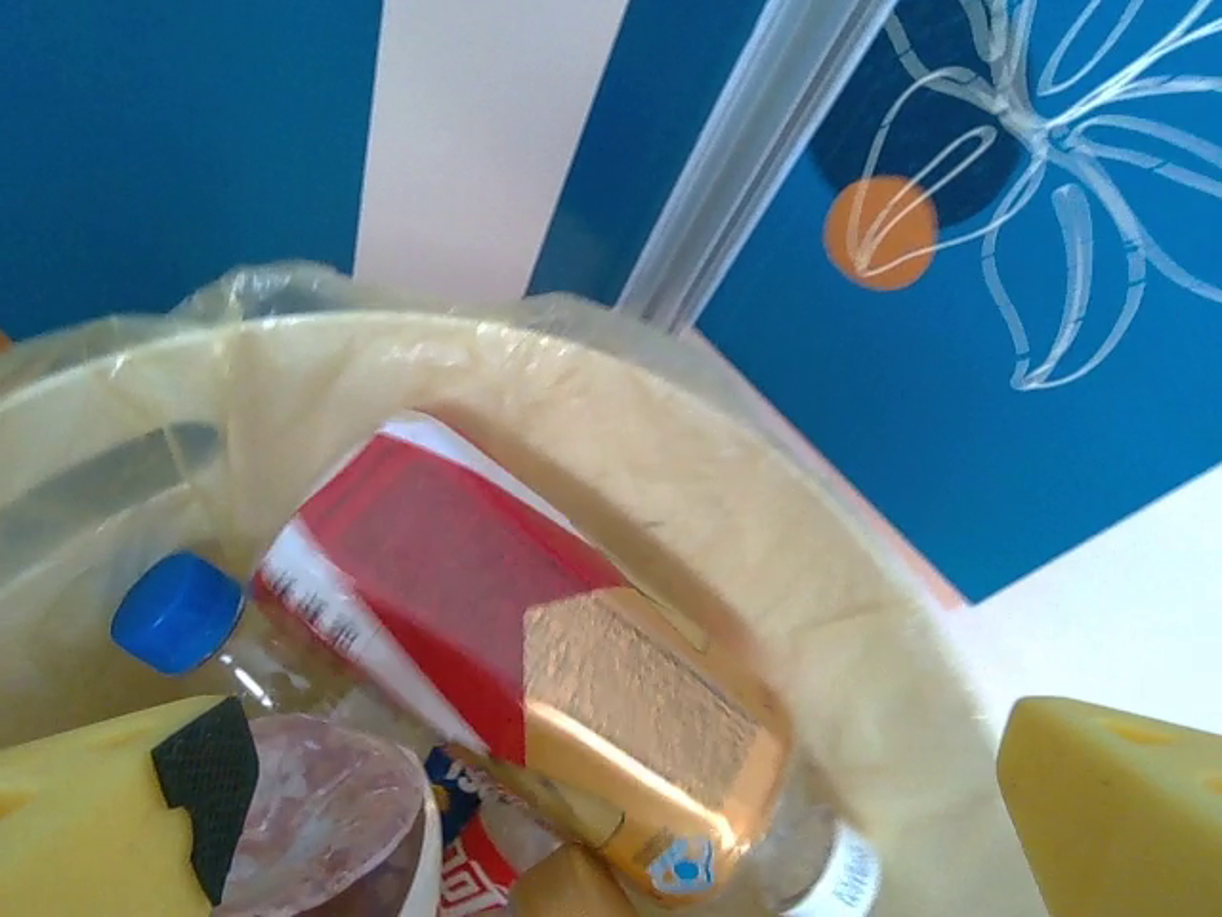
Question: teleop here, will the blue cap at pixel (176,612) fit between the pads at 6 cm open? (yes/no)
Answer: yes

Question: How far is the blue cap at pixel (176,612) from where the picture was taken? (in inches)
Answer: 7.9 in

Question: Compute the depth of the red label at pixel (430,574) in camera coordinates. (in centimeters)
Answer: 17.6 cm

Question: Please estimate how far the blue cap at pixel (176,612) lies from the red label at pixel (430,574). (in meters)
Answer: 0.080 m

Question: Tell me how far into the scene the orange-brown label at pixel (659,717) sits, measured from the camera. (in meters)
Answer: 0.179 m

